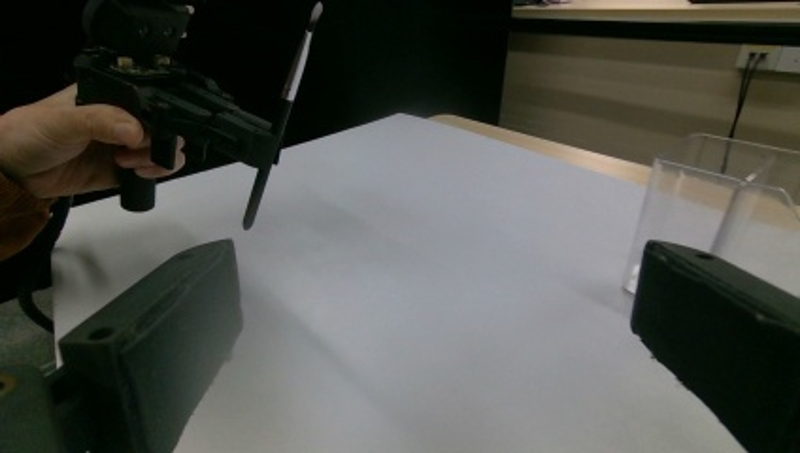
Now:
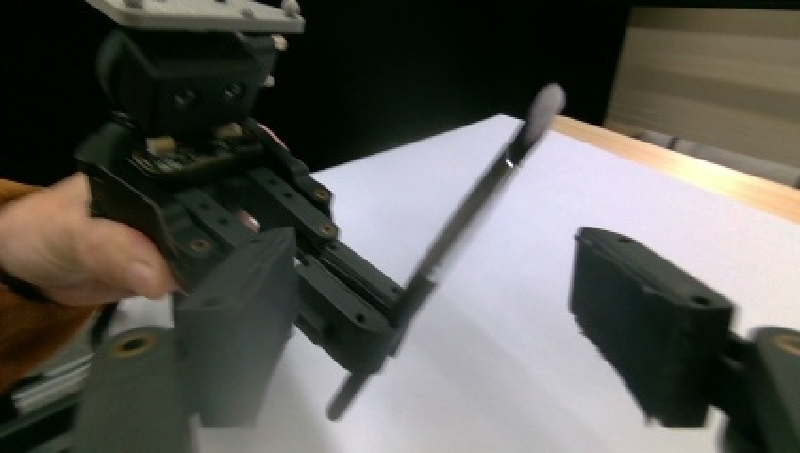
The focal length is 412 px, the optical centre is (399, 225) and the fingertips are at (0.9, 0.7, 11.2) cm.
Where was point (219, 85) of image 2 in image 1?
[162, 26]
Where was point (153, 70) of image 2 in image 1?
[126, 10]
